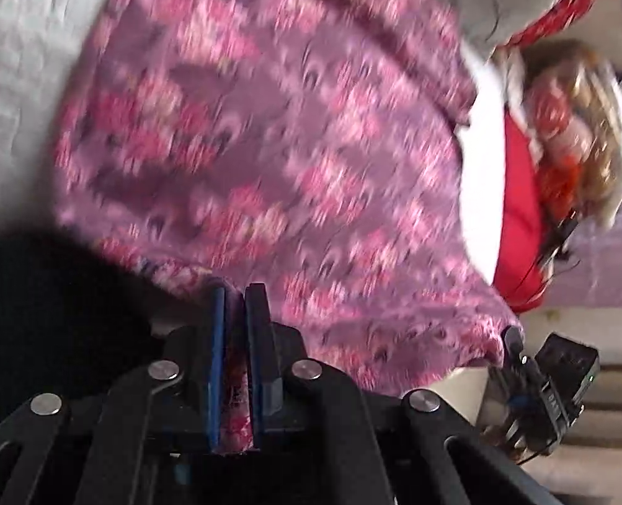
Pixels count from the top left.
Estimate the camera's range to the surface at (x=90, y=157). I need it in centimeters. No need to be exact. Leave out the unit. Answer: 17
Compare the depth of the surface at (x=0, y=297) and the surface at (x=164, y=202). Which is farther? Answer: surface at (x=164, y=202)
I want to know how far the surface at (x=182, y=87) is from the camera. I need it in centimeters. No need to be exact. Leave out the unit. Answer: 18
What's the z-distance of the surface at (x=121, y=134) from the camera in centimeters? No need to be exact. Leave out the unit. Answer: 17
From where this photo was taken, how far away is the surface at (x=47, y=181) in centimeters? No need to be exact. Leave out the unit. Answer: 16
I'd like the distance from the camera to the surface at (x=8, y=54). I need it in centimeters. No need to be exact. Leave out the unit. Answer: 12
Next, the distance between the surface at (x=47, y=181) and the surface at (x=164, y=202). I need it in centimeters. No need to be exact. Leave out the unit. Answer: 7
